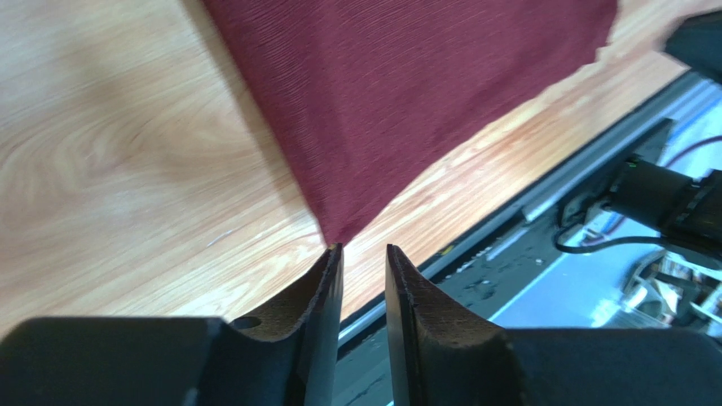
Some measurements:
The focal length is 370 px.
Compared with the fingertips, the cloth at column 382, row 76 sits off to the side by 0.8 cm right.
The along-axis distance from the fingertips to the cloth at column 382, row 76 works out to 8.5 cm.
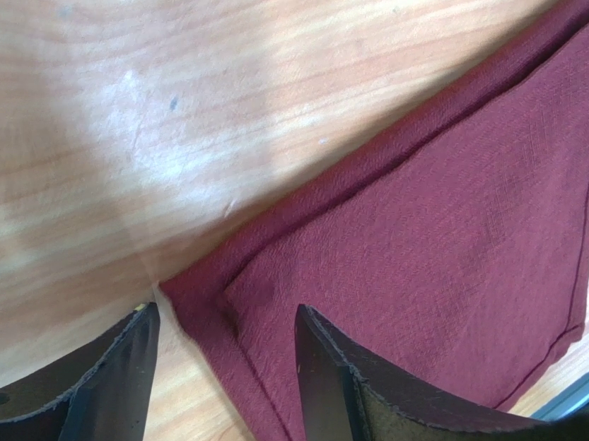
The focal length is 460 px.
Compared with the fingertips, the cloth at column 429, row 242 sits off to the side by 9.1 cm right.
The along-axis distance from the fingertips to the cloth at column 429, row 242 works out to 5.7 cm.
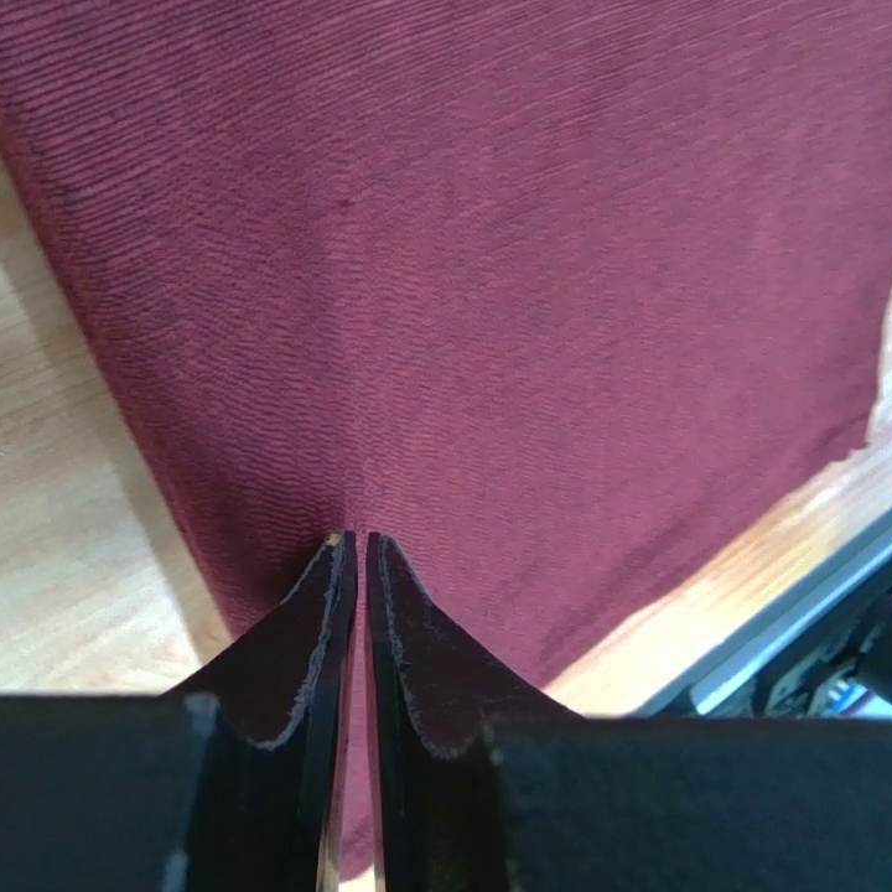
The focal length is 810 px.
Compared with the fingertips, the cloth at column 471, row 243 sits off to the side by 2.1 cm right.
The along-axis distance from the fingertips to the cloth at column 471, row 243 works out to 5.2 cm.
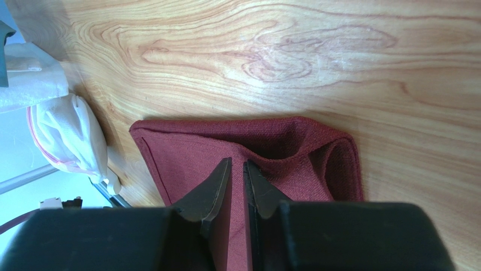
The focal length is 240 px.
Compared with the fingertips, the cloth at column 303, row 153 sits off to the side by 3.7 cm right.
